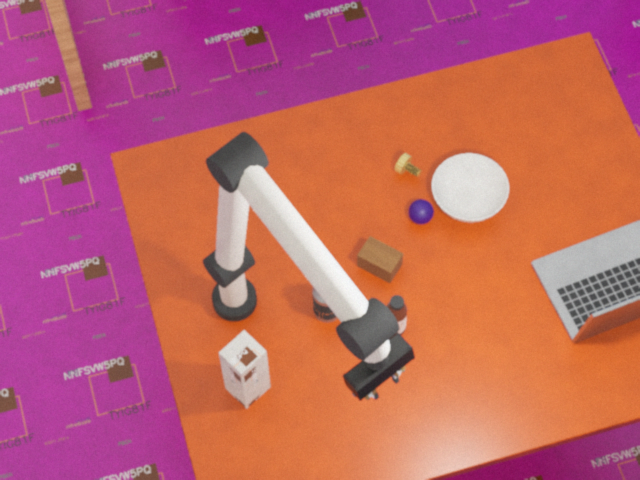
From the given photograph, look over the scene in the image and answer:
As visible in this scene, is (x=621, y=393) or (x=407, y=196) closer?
(x=621, y=393)

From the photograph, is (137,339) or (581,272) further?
(137,339)

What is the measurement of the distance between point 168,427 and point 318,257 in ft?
4.683

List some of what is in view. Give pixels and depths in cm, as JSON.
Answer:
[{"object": "bolt", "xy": [407, 165], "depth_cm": 317.1}, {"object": "ball", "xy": [421, 211], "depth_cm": 309.1}]

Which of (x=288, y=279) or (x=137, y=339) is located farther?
(x=137, y=339)

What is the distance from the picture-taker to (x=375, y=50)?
13.794ft

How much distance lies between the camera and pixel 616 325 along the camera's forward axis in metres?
2.996

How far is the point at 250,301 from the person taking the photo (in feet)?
9.895

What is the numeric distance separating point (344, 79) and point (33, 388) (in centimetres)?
128.0

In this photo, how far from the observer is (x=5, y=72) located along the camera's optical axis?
13.720 ft

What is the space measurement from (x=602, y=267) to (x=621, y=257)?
5.0 cm

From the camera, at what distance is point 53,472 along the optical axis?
361.1cm

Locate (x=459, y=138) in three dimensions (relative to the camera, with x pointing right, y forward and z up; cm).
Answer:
(32.2, 324.0, 23.4)

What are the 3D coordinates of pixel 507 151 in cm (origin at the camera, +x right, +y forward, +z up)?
(43.0, 322.2, 20.3)

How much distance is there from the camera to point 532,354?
2990 mm

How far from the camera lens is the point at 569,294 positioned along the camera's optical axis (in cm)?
304.0

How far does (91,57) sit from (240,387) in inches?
66.14

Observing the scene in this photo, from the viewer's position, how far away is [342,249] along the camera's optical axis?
311.1 cm
